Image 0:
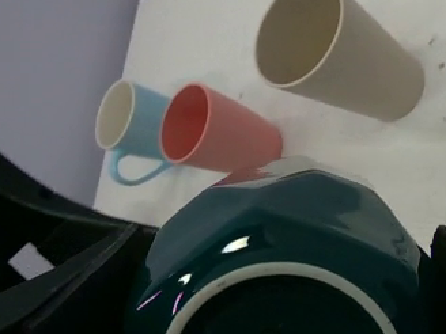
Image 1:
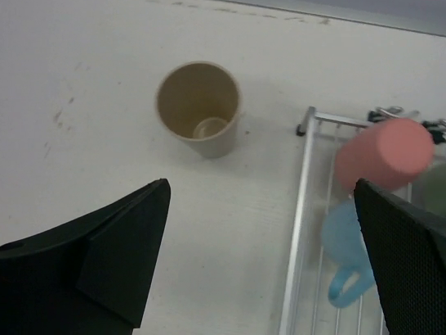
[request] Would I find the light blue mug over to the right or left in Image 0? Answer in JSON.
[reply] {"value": "left"}
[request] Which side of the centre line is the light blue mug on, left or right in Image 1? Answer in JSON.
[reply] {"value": "right"}
